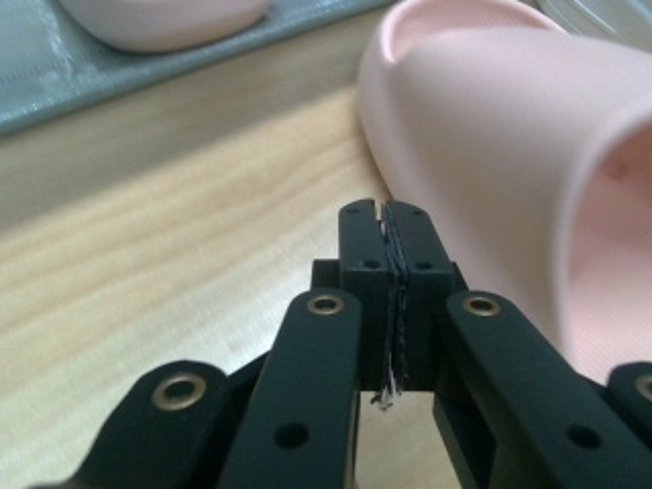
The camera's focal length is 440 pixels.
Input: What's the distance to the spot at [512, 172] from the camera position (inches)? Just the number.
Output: 4
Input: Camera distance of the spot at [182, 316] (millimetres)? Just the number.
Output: 149
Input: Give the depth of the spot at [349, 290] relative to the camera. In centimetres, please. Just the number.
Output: 8
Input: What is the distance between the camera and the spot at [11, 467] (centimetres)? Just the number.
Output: 13
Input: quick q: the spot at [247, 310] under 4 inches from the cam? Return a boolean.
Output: false
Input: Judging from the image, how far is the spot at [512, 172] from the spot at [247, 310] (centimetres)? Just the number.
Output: 9
